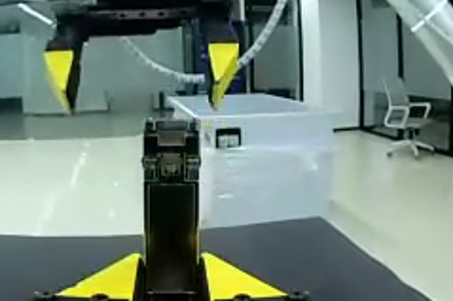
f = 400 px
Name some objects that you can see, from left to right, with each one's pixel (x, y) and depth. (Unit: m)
- white storage box: [266, 158]; 2.428 m
- white office chair: [404, 116]; 4.243 m

